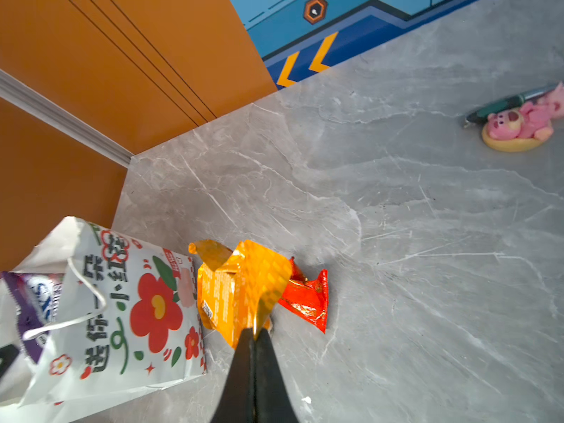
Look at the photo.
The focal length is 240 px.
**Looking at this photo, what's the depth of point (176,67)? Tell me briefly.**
542 mm, roughly.

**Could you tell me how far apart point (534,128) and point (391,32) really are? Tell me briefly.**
roughly 316 mm

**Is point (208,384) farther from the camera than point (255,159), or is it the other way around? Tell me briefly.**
Point (255,159) is further away.

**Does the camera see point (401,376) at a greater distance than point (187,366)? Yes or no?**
No

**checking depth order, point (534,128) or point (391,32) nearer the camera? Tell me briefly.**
That would be point (534,128).

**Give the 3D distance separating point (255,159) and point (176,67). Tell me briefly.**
roughly 290 mm

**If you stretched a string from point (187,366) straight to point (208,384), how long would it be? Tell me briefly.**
Approximately 62 mm.

